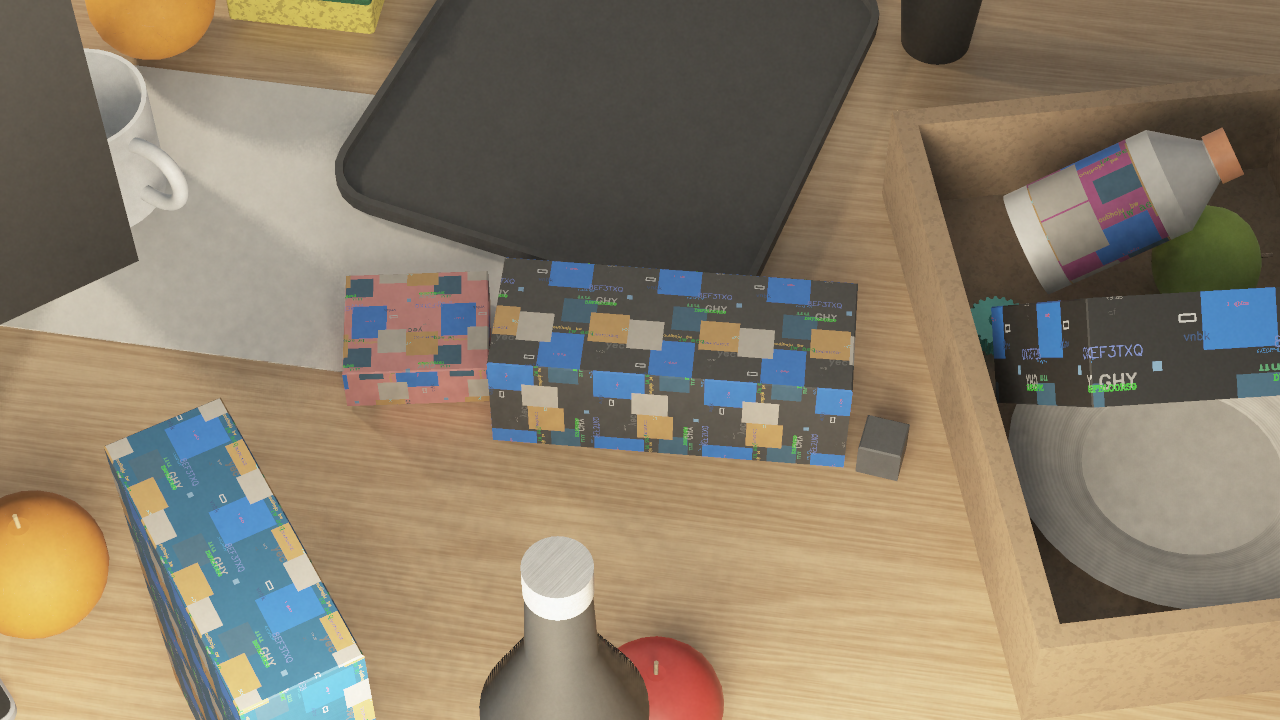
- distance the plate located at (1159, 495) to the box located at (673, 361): 0.29 m.
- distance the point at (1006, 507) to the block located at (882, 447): 0.11 m.
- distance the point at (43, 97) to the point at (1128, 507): 0.64 m.
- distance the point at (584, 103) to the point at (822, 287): 0.26 m.
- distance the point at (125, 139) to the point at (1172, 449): 0.65 m.
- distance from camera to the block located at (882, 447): 1.33 m.
